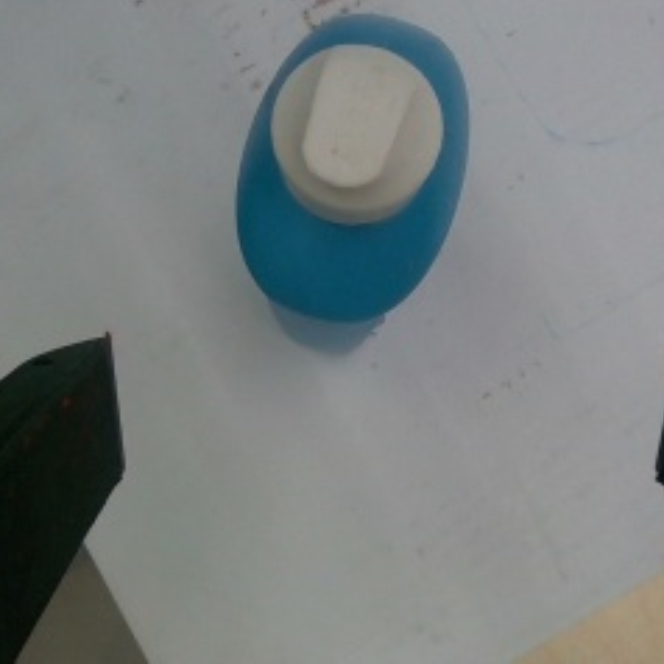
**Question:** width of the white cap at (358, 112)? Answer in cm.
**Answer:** 3.2 cm

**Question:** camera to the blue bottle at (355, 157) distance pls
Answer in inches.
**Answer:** 4.2 in

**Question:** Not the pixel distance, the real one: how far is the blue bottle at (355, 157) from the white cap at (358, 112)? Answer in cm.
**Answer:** 0.8 cm

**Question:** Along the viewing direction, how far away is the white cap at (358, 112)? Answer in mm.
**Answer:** 107 mm

